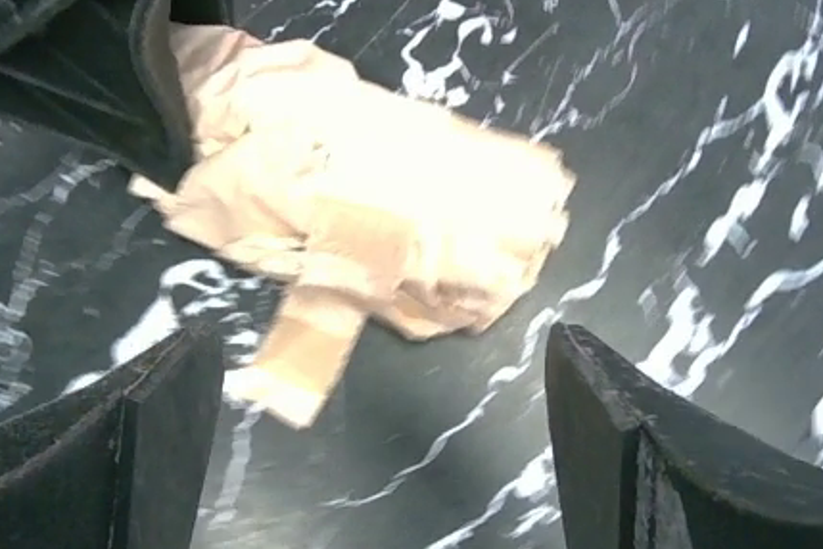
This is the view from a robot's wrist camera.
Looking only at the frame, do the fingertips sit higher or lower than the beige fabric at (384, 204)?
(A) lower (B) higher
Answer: (A) lower
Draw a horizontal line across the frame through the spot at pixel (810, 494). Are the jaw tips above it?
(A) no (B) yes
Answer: (B) yes
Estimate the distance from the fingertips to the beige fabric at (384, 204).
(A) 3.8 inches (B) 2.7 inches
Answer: (A) 3.8 inches
